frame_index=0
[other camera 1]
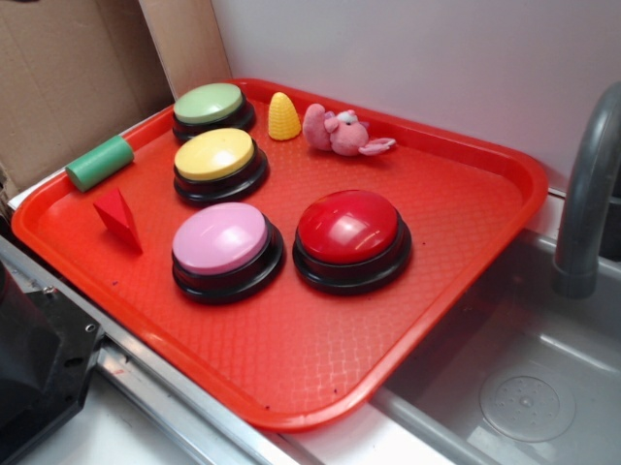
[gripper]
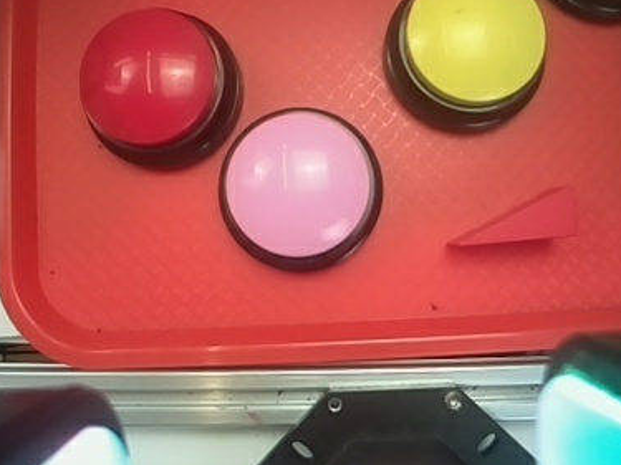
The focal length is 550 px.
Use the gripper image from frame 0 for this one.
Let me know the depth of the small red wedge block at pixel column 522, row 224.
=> 27.4 centimeters
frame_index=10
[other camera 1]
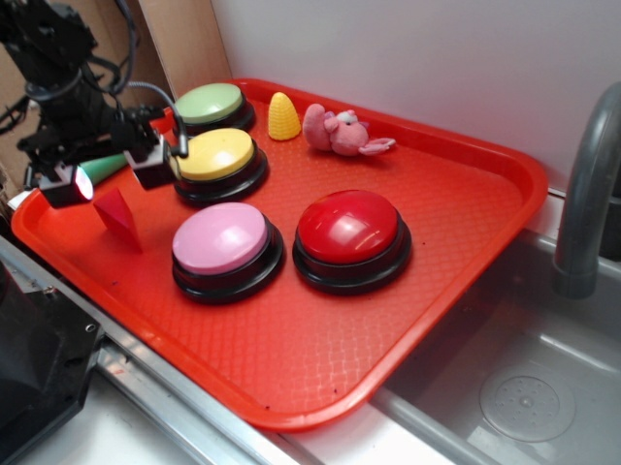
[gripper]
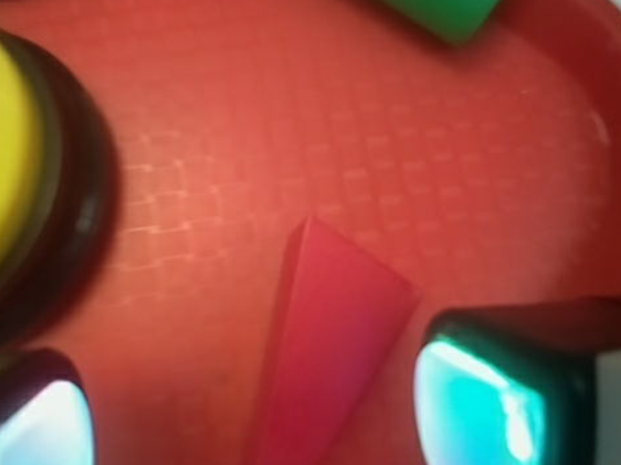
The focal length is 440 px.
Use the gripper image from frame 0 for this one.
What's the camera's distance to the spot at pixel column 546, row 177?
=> 29.7 centimeters
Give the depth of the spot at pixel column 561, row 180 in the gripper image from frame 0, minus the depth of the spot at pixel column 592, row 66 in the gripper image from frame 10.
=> 16.9 centimeters
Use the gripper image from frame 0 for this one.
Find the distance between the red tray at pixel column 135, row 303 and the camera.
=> 30.8 centimeters
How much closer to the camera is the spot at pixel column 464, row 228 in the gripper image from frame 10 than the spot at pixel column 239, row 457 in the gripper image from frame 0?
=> 18.0 centimeters
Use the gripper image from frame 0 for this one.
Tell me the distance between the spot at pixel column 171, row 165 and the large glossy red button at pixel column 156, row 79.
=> 4.9 centimeters
